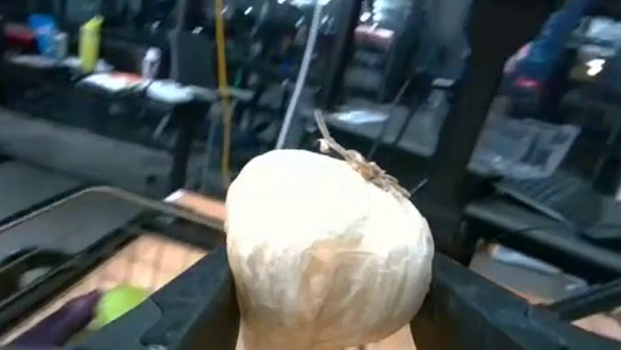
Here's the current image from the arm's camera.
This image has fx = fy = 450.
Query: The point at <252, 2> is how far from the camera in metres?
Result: 3.191 meters.
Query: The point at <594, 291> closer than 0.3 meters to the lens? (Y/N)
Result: N.
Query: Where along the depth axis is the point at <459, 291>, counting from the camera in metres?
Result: 0.081 meters.
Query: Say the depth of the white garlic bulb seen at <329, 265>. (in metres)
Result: 0.083 meters.
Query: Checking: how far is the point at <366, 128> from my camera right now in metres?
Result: 1.026 meters.
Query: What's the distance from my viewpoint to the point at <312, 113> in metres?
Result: 1.073 meters.
